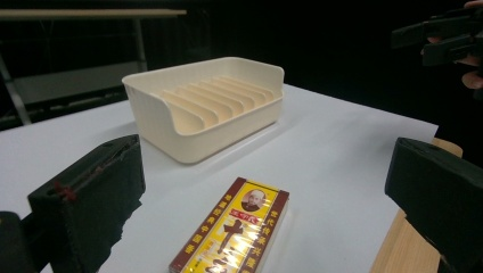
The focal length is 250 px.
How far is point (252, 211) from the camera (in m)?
0.23
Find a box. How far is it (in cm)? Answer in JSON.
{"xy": [227, 247], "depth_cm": 19.5}
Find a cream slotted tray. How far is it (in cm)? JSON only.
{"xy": [181, 117], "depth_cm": 33.6}
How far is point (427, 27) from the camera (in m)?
0.32
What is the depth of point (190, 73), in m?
0.43
